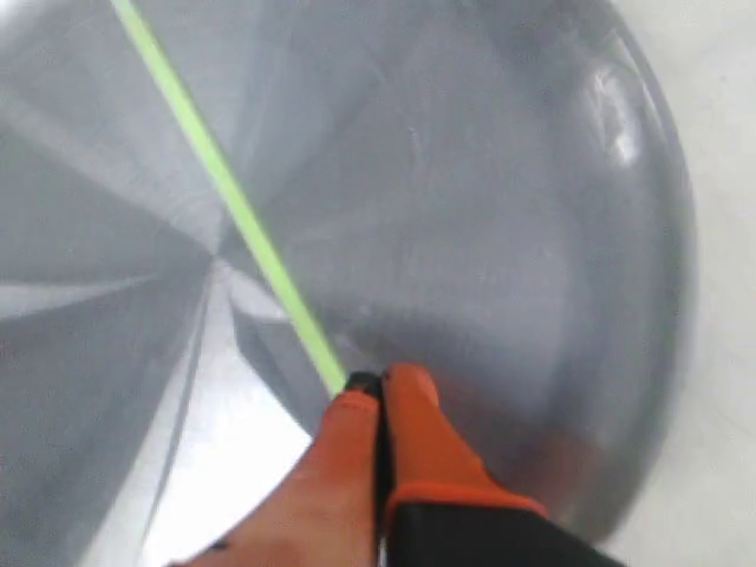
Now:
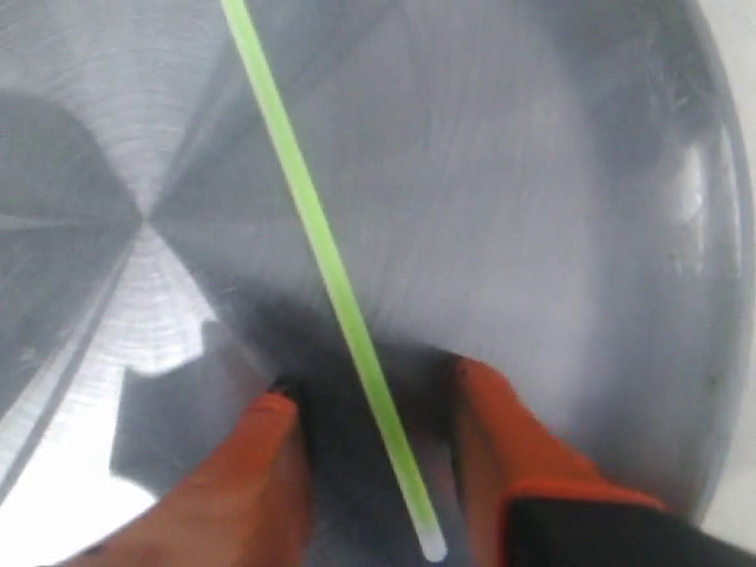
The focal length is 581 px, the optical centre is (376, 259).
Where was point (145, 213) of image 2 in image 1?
[214, 251]
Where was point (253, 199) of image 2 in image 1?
[288, 225]
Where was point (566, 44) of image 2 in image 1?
[506, 51]
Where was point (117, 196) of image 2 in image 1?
[193, 244]
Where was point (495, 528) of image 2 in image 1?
on the gripper
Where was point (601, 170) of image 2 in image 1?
[554, 144]
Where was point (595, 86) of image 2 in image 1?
[537, 78]
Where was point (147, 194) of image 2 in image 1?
[212, 237]
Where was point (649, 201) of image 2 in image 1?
[598, 160]
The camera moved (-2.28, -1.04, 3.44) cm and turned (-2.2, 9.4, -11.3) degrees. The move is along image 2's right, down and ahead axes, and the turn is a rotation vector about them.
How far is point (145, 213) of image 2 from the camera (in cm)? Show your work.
Same point in image 1: (214, 251)
Lens distortion: small
Corrected for the turn = (214, 251) rotated by (2.2, -9.4, 11.3) degrees = (113, 184)
Shift in x = 113 - 145 = -32 px
Pixels from centre = 113 - 376 = -263 px
Depth = (focal length · move right - pixels from centre · move ahead) / shift = (581 · (-2.28) - (-263) · 3.44) / (-32) = (-1324.68 - (-904.72)) / (-32) = -419.96 / (-32) = 13.1 cm
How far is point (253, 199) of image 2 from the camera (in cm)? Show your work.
Same point in image 1: (288, 225)
Lens distortion: small
Corrected for the turn = (288, 225) rotated by (2.2, -9.4, 11.3) degrees = (198, 174)
Shift in x = 198 - 253 = -55 px
Pixels from centre = 198 - 376 = -178 px
Depth = (focal length · move right - pixels from centre · move ahead) / shift = (581 · (-2.28) - (-178) · 3.44) / (-55) = (-1324.68 - (-612.32)) / (-55) = -712.36 / (-55) = 13.0 cm
